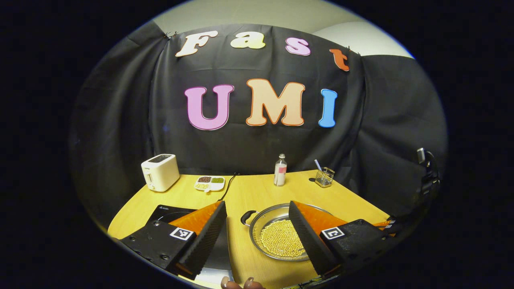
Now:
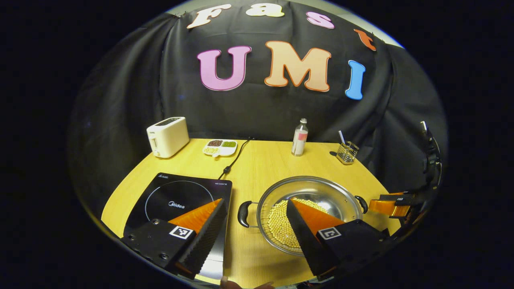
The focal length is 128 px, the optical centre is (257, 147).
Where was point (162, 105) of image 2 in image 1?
[152, 140]
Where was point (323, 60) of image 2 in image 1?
[298, 94]
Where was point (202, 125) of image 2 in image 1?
[190, 161]
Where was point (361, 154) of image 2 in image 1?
[340, 175]
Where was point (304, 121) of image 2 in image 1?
[282, 156]
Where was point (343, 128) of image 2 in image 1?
[319, 156]
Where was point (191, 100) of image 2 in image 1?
[179, 137]
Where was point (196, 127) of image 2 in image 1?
[185, 164]
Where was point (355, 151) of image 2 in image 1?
[332, 174]
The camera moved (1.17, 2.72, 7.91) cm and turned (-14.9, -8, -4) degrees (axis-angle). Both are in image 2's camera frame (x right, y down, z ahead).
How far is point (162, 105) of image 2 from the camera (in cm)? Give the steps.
Same point in image 1: (152, 140)
Lens distortion: too large to triangulate
Estimated depth ≈ 60.9 cm
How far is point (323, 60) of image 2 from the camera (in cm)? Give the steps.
Same point in image 1: (298, 94)
Lens distortion: too large to triangulate
Estimated depth ≈ 43.8 cm
